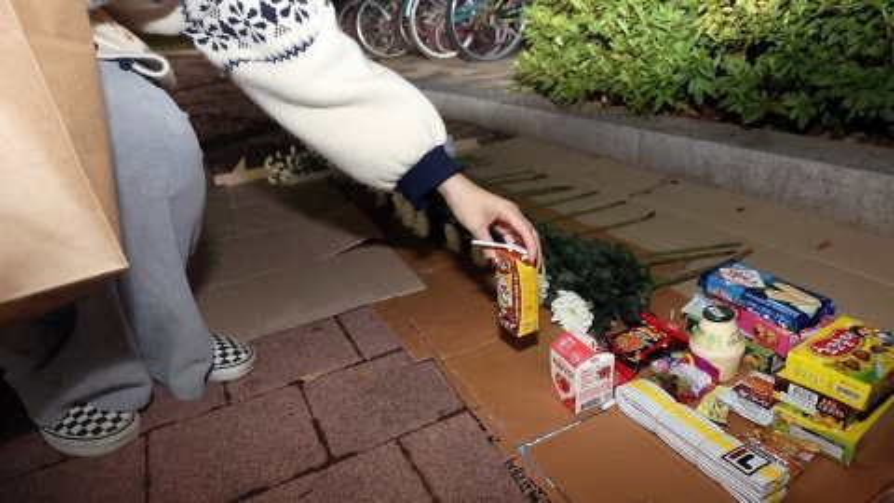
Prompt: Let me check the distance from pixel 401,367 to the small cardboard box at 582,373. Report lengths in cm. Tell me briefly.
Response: The Euclidean distance from pixel 401,367 to the small cardboard box at 582,373 measures 37 centimetres.

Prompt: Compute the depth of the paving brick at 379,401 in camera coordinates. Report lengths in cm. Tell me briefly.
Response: The paving brick at 379,401 is at a depth of 145 centimetres.

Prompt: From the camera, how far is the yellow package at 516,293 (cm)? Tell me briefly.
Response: The distance between the lens and the yellow package at 516,293 is 135 centimetres.

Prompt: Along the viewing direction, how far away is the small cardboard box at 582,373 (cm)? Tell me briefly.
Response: The camera is separated from the small cardboard box at 582,373 by 132 centimetres.

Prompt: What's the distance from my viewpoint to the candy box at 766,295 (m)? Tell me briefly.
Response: Seen from the camera, the candy box at 766,295 lies at a depth of 1.47 metres.

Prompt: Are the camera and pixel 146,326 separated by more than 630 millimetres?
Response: yes

